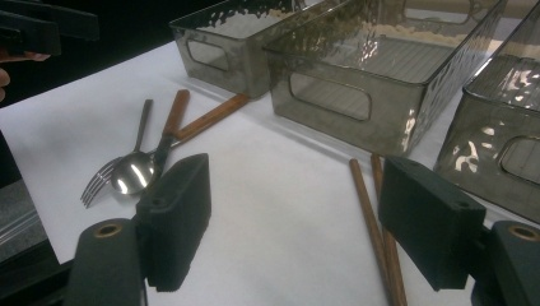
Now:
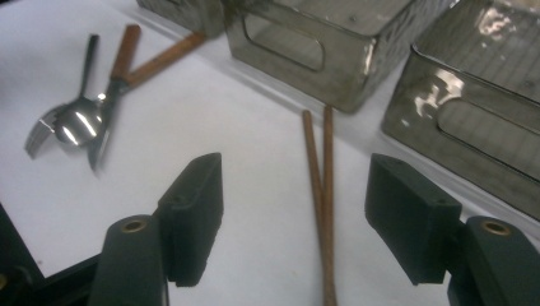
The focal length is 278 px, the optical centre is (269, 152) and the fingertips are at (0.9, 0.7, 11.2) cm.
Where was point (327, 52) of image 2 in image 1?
[374, 102]
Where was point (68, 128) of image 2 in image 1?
[122, 178]
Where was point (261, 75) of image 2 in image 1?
[304, 129]
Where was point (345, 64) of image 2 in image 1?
[393, 112]
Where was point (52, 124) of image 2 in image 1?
[109, 175]
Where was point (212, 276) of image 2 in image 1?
out of view
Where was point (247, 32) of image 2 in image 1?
[292, 89]
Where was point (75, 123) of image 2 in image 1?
[130, 174]
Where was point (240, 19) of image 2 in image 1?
[285, 78]
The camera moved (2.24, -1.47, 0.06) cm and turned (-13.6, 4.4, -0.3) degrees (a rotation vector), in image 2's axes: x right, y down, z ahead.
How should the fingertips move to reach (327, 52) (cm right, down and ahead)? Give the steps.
Same point in image 1: (374, 102)
Lens distortion: small
Without the rotation = (374, 102) rotated by (13.6, -4.4, 0.3) degrees = (357, 32)
Parallax in x = 357 − 327 = 30 px
Pixels from centre = 357 − 269 = 88 px
Depth = (focal length × move right − pixels from centre × move ahead) ÷ parallax = (278 × 2.24 − 88 × 0.06) ÷ 30 = (622.72 − 5.28) ÷ 30 = 617.44 ÷ 30 = 20.6 cm
Right of the camera = (x − centre x) × depth ÷ focal length = (327 − 269) × 20.6 ÷ 278 = 4.3 cm
Down from the camera = (y − centre y) × depth ÷ focal length = (52 − 152) × 20.6 ÷ 278 = -7.4 cm
From the fingertips = (right, down, depth) − fingertips = (4.3, -7.4, 20.6) − (0.9, 0.7, 11.2) = (3.4, -8.1, 9.4) cm
Between the fingers? no
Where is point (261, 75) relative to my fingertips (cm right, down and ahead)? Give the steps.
Same point in image 1: (304, 129)
Lens distortion: small
Without the rotation = (304, 129) rotated by (13.6, -4.4, 0.3) degrees = (284, 60)
Parallax in x = 284 − 261 = 23 px
Pixels from centre = 284 − 269 = 15 px
Depth = (focal length × move right − pixels from centre × move ahead) ÷ parallax = (278 × 2.24 − 15 × 0.06) ÷ 23 = (622.72 − 0.9) ÷ 23 = 621.82 ÷ 23 = 27.0 cm
Right of the camera = (x − centre x) × depth ÷ focal length = (261 − 269) × 27.0 ÷ 278 = -0.8 cm
Down from the camera = (y − centre y) × depth ÷ focal length = (75 − 152) × 27.0 ÷ 278 = -7.5 cm
From the fingertips = (right, down, depth) − fingertips = (-0.8, -7.5, 27.0) − (0.9, 0.7, 11.2) = (-1.7, -8.2, 15.8) cm
Between the fingers? no
